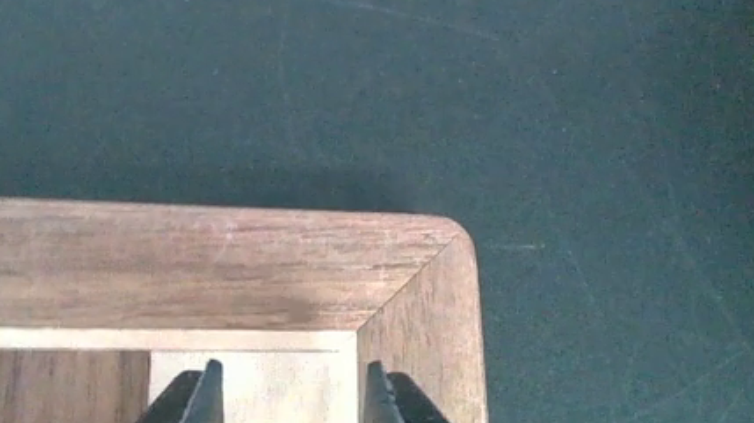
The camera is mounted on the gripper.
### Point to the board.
[78, 255]

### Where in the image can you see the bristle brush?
I can't spot any bristle brush.

